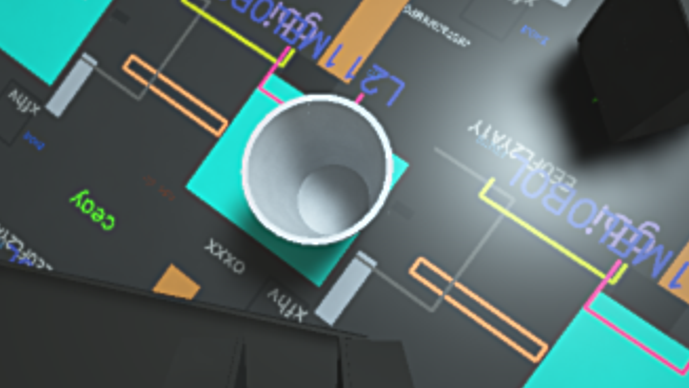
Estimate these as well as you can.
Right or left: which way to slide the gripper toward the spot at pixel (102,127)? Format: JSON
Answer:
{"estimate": "left"}
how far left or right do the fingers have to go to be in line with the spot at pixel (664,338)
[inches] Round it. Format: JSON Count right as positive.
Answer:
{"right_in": 9}
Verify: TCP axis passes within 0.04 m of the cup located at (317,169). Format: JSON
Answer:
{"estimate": true}
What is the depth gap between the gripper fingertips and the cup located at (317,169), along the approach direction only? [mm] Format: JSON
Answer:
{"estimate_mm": 231}
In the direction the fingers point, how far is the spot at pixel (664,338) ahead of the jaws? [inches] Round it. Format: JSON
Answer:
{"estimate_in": 6}
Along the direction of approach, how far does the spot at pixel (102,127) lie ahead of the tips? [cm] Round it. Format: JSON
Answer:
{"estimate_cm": 28}
